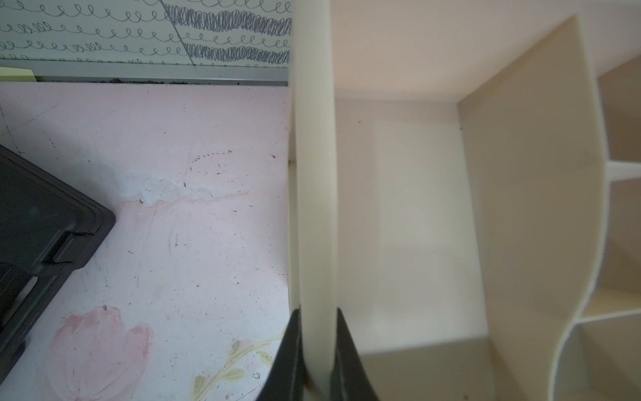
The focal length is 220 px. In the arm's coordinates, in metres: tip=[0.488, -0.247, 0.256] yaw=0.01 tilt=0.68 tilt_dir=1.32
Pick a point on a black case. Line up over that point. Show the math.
Black case: at (56, 224)
Spot straight below the gripper: (316, 322)
Gap right in the picture ≈ -0.230 m
Gap up in the picture ≈ 0.046 m
Picture right, in the arm's axes = (cos(yaw), sin(yaw)) = (cos(0.01), sin(0.01)) = (1.000, 0.010)
Picture up, in the arm's axes = (-sin(yaw), cos(yaw)) = (-0.010, 1.000)
Move = gap right × picture right + gap up × picture up = -0.230 × (1.000, 0.010) + 0.046 × (-0.010, 1.000) = (-0.230, 0.044) m
Goal = tip + move = (0.488, -0.247) + (-0.230, 0.044) = (0.258, -0.203) m
Length of the move = √((-0.230)² + 0.044²) = 0.234 m
Already lined up (within 0.02 m)? 0.234 ≥ 0.02, so no
